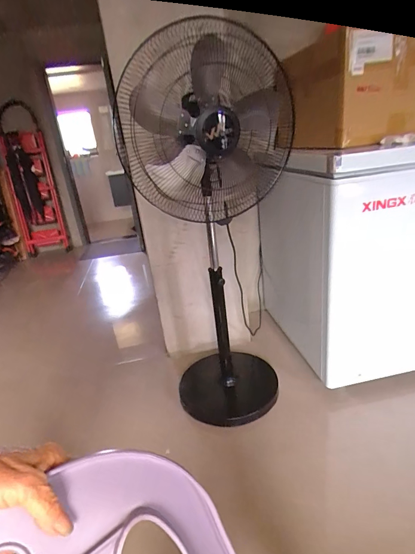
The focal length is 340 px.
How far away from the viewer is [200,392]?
1.451 metres

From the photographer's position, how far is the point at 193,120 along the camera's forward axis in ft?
3.002

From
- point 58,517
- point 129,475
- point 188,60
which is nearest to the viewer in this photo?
point 58,517

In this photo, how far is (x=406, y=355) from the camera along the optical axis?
4.452 ft

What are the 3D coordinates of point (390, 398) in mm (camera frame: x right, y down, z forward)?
(729, 485, 1346)

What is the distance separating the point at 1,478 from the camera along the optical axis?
0.246m

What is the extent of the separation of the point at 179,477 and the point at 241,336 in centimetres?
140.4

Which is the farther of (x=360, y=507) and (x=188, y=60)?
(x=360, y=507)

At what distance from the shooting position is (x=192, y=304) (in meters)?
1.699

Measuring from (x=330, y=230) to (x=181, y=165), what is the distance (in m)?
0.753

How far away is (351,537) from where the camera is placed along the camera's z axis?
997 millimetres

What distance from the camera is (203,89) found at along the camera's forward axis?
0.967m

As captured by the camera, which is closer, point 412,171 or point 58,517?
point 58,517

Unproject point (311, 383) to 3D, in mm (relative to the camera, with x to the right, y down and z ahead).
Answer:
(444, 454, 1443)

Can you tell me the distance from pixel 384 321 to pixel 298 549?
0.845 metres

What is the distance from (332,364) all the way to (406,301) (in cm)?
38.9

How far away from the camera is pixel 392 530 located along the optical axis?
980 millimetres

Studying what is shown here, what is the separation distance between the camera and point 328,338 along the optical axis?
4.418 feet

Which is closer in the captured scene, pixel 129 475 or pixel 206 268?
pixel 129 475

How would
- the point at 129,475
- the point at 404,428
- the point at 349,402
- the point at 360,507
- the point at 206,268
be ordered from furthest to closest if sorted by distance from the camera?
the point at 206,268, the point at 349,402, the point at 404,428, the point at 360,507, the point at 129,475

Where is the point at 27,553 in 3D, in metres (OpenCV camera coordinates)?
(-0.139, 0.213, 0.260)

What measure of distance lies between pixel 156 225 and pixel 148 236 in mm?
73

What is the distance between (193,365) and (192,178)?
40.95 inches
